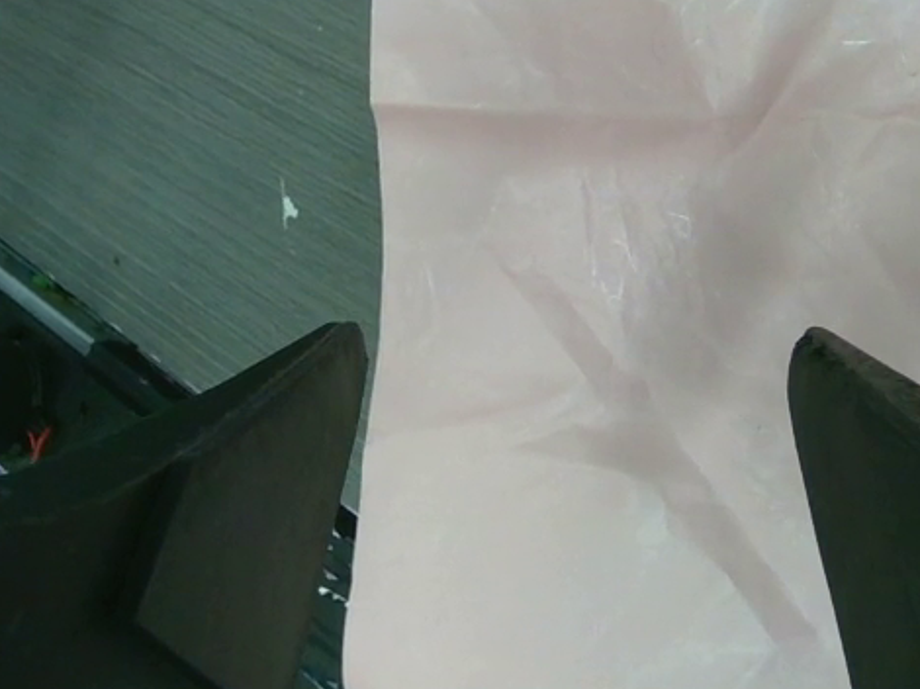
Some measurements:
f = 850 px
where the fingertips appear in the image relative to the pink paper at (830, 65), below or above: below
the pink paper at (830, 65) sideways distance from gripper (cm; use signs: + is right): 9
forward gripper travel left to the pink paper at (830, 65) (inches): 6
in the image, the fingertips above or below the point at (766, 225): below
